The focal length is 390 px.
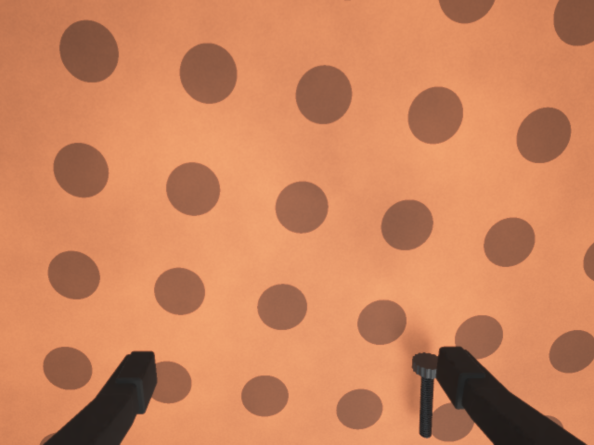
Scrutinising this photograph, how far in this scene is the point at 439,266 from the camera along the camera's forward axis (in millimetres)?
155

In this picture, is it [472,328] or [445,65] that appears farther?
[472,328]

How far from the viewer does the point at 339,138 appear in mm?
140

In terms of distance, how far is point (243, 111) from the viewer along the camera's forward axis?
13.5 cm

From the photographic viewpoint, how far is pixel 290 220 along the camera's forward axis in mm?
145

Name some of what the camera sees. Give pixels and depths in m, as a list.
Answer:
- bolt (428, 373): 0.152 m

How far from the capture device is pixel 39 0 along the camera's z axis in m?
0.121

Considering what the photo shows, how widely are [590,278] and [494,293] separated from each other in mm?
38

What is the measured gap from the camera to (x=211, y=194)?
140 millimetres

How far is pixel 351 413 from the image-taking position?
0.167 meters

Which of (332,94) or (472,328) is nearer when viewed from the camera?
(332,94)

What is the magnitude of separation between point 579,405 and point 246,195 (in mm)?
168

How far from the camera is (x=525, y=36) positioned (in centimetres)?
13.9

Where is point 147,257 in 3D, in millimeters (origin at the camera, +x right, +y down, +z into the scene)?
(-57, 13, 143)

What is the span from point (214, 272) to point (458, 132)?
10.4cm

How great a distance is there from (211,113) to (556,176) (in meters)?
0.129

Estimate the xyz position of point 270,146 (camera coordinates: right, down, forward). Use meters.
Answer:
(-0.010, -0.028, 0.139)
